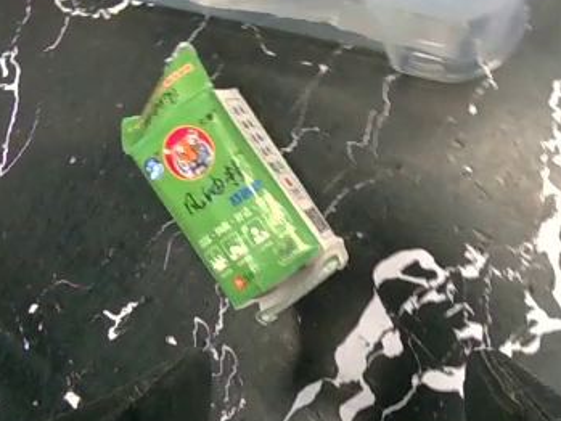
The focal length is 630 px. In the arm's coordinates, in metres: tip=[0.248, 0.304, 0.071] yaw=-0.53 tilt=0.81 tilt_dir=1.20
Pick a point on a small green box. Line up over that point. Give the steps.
Small green box: pixel (229, 196)
Spot straight below the gripper: (367, 328)
Offset right in the picture ~ -0.036 m
Offset up in the picture ~ 0.040 m
Picture right, in the arm's axes = (cos(yaw), sin(yaw)) = (cos(-0.53), sin(-0.53)) = (0.863, -0.506)
Picture up, in the arm's axes = (-sin(yaw), cos(yaw)) = (0.506, 0.863)
Move = offset right * picture right + offset up * picture up = -0.036 * (0.863, -0.506) + 0.040 * (0.506, 0.863) = (-0.011, 0.053) m
New position = tip + move = (0.248, 0.304) + (-0.011, 0.053) = (0.237, 0.357) m
Distance to move = sqrt((-0.011)**2 + 0.053**2) = 0.054 m
Lined up before moving (within 0.02 m)? 0.054 >= 0.02, so no
